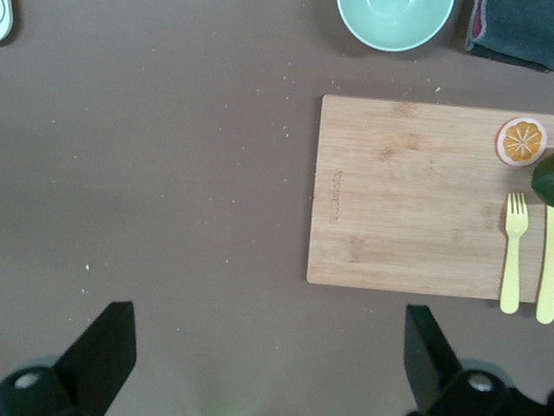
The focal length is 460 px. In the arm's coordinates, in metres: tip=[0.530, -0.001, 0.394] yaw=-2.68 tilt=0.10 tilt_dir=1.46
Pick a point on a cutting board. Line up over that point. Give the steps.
Cutting board: pixel (413, 183)
Where the gripper would land: (309, 133)
Error right in the image: about 0.123 m
Error up in the image: about -0.057 m
Image right, in the arm's axes = (cos(yaw), sin(yaw)) = (cos(-2.68), sin(-2.68)) = (-0.895, -0.445)
Image up, in the arm's axes = (-sin(yaw), cos(yaw)) = (0.445, -0.895)
Move = error right * image right + error up * image up = 0.123 * (-0.895, -0.445) + (-0.057) * (0.445, -0.895) = (-0.135, -0.004) m
Goal = tip + move = (0.530, -0.001) + (-0.135, -0.004) = (0.395, -0.005) m
Length of the move = sqrt((-0.135)^2 + (-0.004)^2) = 0.135 m
Lined up before moving (within 0.02 m)? 0.135 >= 0.02, so no
